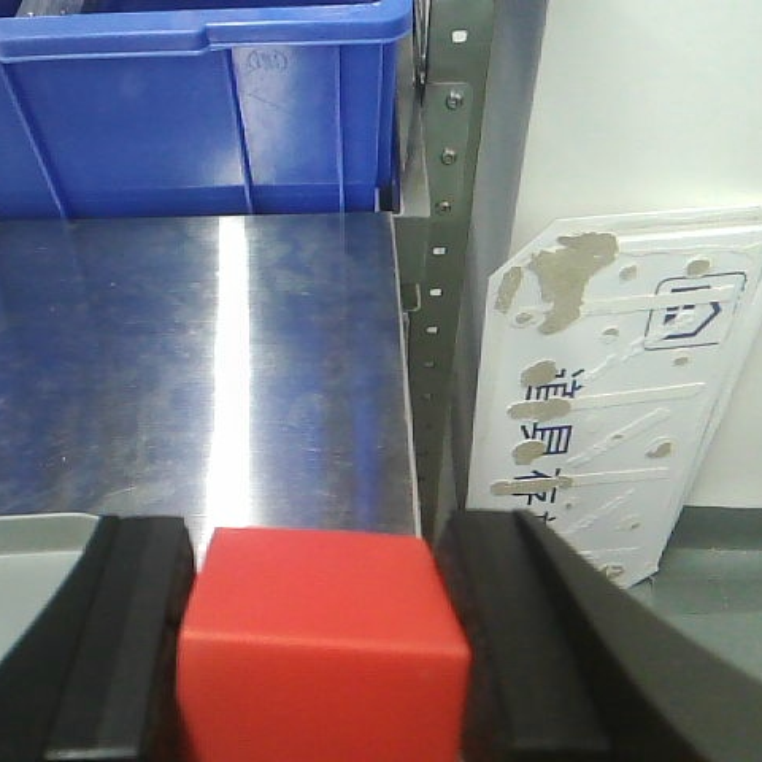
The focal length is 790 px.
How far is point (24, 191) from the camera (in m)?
0.56
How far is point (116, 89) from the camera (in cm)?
49.5
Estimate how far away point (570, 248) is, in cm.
81.5
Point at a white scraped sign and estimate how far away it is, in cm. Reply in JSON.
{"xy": [626, 316], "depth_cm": 87.8}
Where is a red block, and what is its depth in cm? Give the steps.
Position in the image: (326, 651)
Opposite edges: (180, 645), (465, 645)
Size in the image = 465 - 180 = 285 px
True size ≈ 3.2 cm
Distance = focal length · true size / size in the image = 790 · 3.2 / 285 = 8.9 cm
